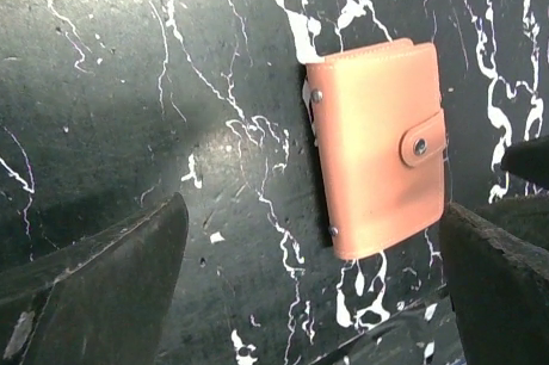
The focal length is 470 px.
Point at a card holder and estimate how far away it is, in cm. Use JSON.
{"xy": [376, 97], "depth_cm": 23.3}
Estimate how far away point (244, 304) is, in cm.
23.7
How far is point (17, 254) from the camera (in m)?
0.18
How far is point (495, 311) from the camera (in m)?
0.10
